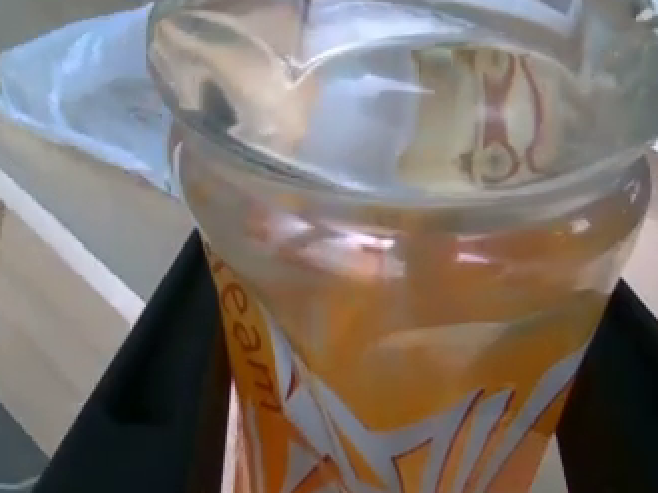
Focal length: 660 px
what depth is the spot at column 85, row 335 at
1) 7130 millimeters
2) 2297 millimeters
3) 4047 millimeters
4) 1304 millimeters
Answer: 4)
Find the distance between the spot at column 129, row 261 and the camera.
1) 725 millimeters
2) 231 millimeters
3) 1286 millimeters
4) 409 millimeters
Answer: 4)
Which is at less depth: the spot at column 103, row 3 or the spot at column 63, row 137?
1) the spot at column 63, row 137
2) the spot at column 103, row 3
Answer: 1)
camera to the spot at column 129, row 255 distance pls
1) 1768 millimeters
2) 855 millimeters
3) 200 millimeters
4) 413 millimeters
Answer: 4)
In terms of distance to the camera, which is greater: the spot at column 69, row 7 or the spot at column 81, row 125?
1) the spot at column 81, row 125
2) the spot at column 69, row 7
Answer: 2)
